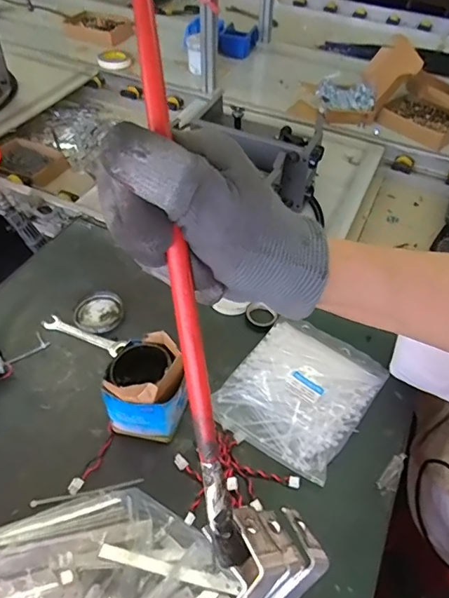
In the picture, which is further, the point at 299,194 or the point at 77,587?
the point at 299,194

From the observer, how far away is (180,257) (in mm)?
206

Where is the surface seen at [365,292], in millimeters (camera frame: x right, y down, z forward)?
(79, -4, 260)

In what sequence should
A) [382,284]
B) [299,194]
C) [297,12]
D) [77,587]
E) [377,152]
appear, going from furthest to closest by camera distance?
[297,12] → [377,152] → [299,194] → [77,587] → [382,284]

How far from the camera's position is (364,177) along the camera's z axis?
1.198 m

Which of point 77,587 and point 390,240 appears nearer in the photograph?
point 77,587

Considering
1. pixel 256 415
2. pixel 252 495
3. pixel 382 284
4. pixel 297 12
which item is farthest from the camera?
pixel 297 12

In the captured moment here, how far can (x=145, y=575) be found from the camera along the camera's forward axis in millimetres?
555

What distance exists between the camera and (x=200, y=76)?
1490 millimetres

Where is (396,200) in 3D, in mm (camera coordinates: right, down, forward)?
(470, -270, 1252)

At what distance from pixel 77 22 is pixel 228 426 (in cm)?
175.2

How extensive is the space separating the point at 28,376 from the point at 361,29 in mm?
2251

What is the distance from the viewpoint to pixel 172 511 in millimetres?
625

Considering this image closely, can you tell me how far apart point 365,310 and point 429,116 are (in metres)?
1.349

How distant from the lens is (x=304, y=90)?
4.987ft

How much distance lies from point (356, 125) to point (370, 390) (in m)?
0.903

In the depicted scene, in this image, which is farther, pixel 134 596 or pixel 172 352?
pixel 172 352

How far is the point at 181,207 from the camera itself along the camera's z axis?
18.6 cm

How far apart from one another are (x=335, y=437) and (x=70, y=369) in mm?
440

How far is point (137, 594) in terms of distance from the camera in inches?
21.11

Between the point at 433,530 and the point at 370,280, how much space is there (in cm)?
67.7

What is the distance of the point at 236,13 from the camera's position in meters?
2.341

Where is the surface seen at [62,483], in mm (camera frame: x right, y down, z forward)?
(-224, 255, 666)
